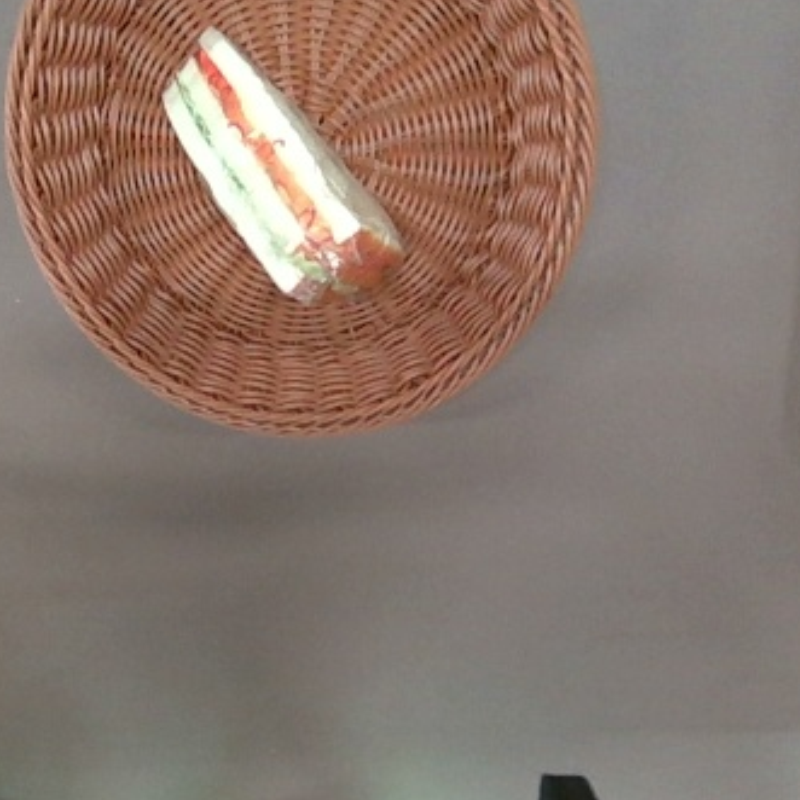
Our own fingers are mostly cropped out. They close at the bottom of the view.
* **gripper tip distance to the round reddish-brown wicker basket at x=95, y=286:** 39.6 centimetres
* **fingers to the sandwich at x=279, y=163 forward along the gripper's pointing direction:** 29.1 centimetres
